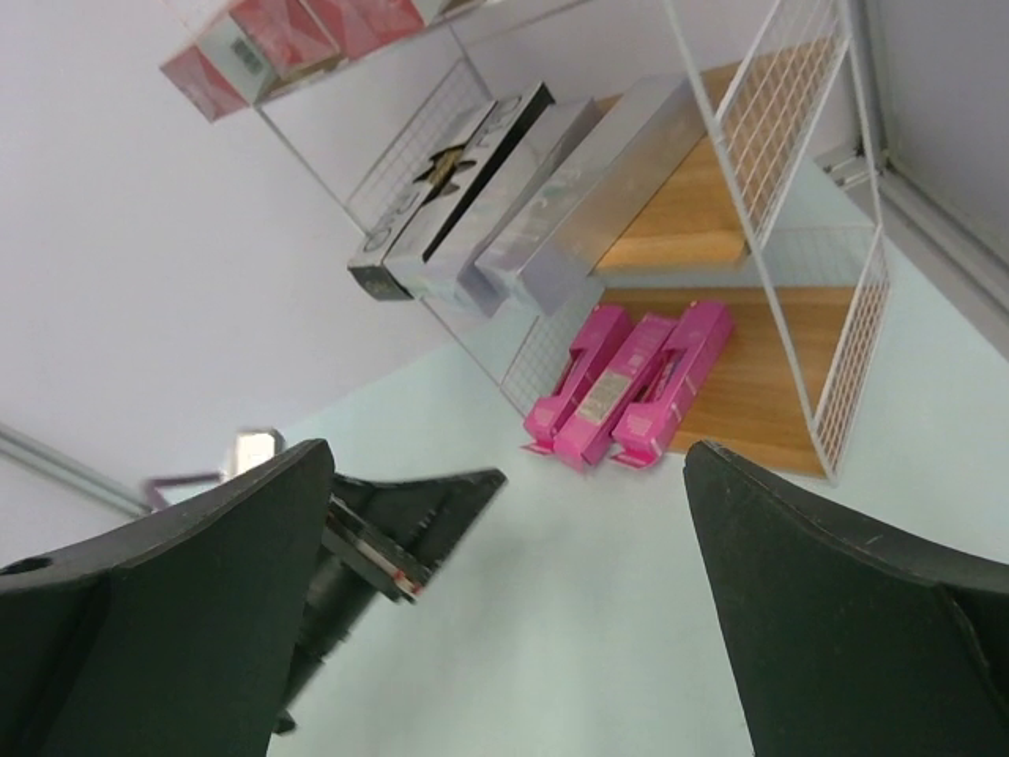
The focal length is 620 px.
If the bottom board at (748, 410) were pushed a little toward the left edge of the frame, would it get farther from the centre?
no
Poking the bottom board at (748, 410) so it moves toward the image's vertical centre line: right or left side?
right
